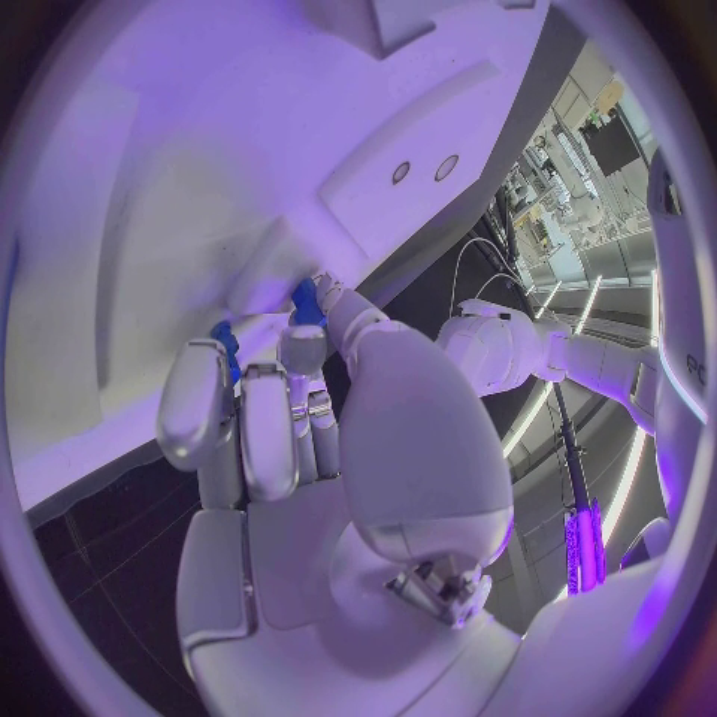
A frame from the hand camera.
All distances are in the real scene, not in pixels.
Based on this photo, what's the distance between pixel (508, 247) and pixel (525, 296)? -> 5.8 in or so.
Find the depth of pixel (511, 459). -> Close to 81.2 in.
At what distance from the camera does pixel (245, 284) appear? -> 3.4 in from the camera.
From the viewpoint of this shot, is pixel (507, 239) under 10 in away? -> Nope.
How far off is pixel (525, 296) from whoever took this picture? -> Depth: 21.0 in.
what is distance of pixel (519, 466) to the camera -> The camera is 78.1 in from pixel (519, 466).
